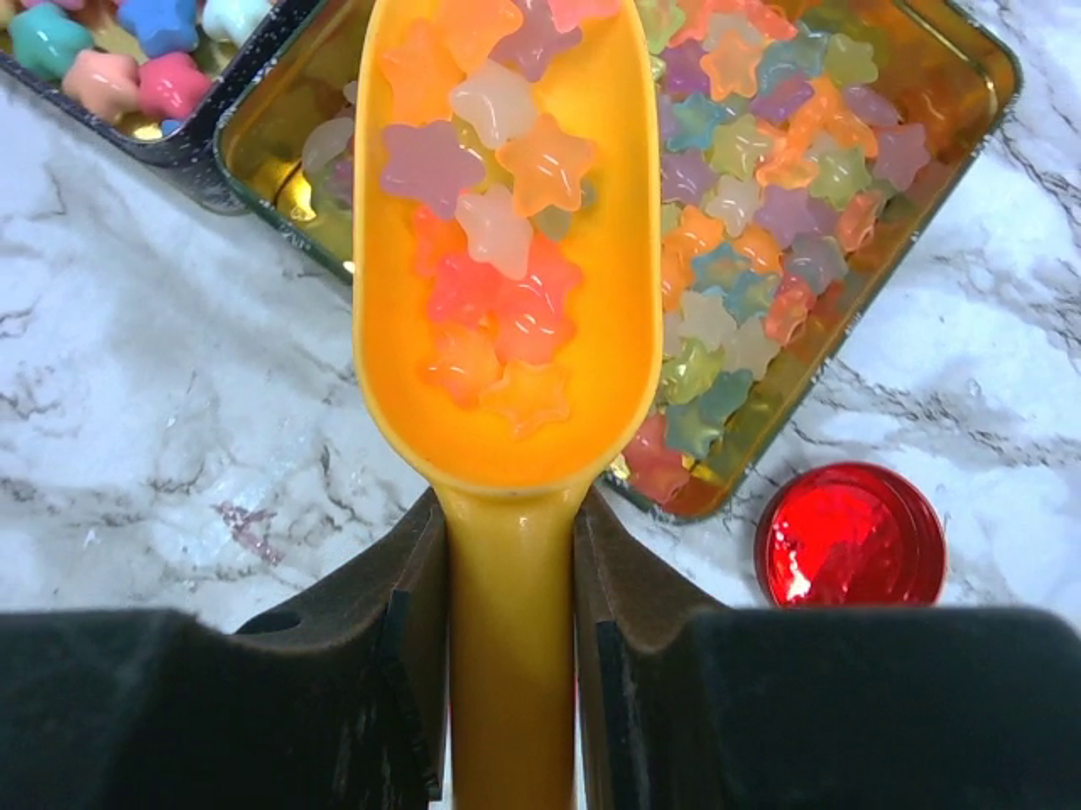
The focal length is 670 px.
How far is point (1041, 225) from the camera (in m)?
0.247
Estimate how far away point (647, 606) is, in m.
0.081
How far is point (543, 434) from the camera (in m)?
0.123
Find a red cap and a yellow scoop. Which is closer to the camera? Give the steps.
Red cap: at (850, 535), depth: about 23.2 cm
Yellow scoop: at (509, 490), depth: about 11.4 cm
Compare the depths: 11.4 < 23.2
Closer: yellow scoop
